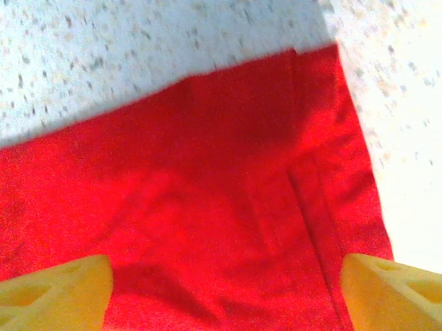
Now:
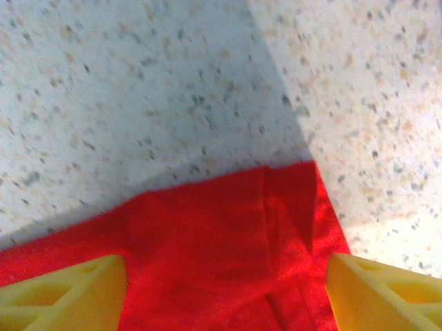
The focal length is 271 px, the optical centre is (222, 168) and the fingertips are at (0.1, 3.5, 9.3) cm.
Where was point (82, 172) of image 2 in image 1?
[138, 59]
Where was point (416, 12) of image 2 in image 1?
out of view
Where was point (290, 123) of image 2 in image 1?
[316, 18]
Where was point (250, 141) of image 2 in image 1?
[280, 33]
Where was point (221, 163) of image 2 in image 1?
[255, 52]
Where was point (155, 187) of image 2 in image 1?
[197, 72]
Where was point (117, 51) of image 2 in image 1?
out of view
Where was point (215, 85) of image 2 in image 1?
out of view
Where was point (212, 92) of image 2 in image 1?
out of view
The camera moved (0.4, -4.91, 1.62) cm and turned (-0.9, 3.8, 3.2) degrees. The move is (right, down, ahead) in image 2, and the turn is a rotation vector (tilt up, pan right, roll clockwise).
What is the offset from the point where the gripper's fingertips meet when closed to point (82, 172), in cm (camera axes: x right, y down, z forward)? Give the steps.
Match in image 1: (138, 59)
Lens distortion: small
Without the rotation = (138, 59) rotated by (0.9, -3.8, -3.2) degrees = (111, 57)
Shift in y = 57 - 172 = -115 px
Pixels from centre = 57 - 168 = -111 px
Depth = (focal length × move down - pixels from centre × move ahead) / shift = (271 × (-4.91) - (-111) × 1.62) / (-115) = (-1330.61 - (-179.82)) / (-115) = -1150.79 / (-115) = 10.0 cm
Right of the camera = (x - centre x) × depth / focal length = (82 - 222) × 10.0 / 271 = -5.2 cm
Down from the camera = (y - centre y) × depth / focal length = (172 - 168) × 10.0 / 271 = 0.1 cm
Offset = (right, down, depth) - fingertips = (-5.2, 0.1, 10.0) - (0.1, 3.5, 9.3) = (-5.3, -3.4, 0.7) cm
Between the fingers? no
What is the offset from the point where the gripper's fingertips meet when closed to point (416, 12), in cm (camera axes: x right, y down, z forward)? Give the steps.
Match in image 1: out of view, so can't triangulate
Estimated depth ≈ 8.6 cm
Right of the camera = (x - centre x) × depth / focal length = (416 - 222) × 8.6 / 271 = 6.2 cm
Down from the camera = (y - centre y) × depth / focal length = (12 - 168) × 8.6 / 271 = -5.0 cm
Offset = (right, down, depth) - fingertips = (6.2, -5.0, 8.6) - (0.1, 3.5, 9.3) = (6.1, -8.5, -0.7) cm
Between the fingers? no
